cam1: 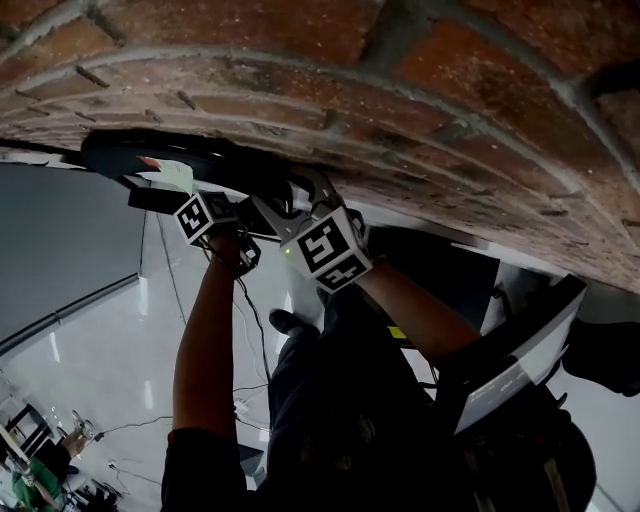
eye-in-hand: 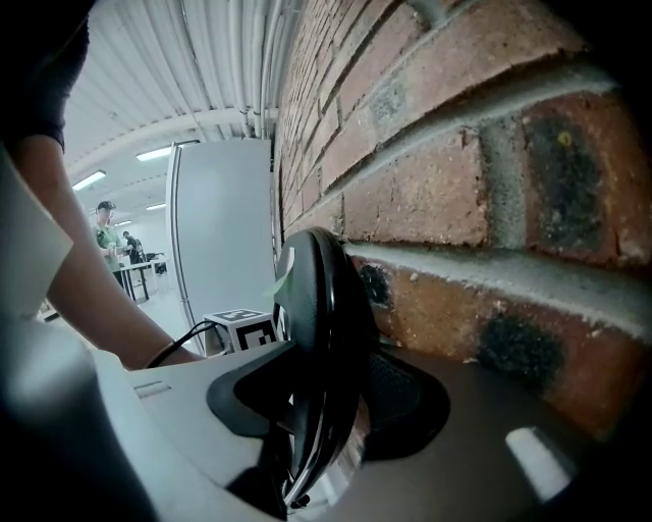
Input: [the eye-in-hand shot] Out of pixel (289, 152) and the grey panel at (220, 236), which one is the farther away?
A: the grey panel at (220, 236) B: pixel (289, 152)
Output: A
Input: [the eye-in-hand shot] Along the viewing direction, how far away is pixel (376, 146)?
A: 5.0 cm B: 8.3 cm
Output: B
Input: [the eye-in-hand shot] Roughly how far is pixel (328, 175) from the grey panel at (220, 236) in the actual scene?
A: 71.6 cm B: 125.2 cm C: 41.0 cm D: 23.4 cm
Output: A
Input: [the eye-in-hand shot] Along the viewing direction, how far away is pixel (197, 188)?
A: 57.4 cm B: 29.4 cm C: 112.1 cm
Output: A
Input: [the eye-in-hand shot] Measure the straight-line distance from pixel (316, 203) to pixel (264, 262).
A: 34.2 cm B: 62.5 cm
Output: B
